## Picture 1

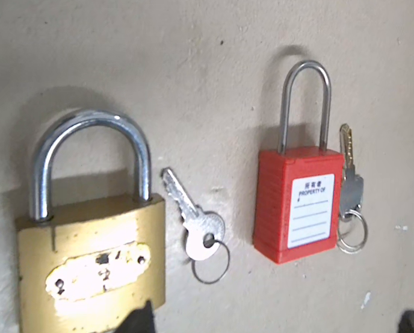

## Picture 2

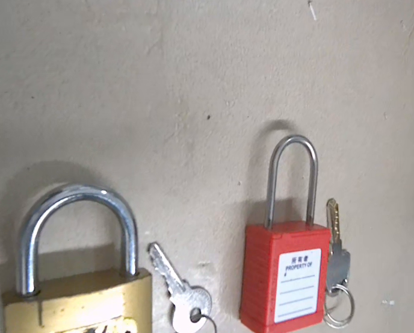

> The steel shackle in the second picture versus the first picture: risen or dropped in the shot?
dropped
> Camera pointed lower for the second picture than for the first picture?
no
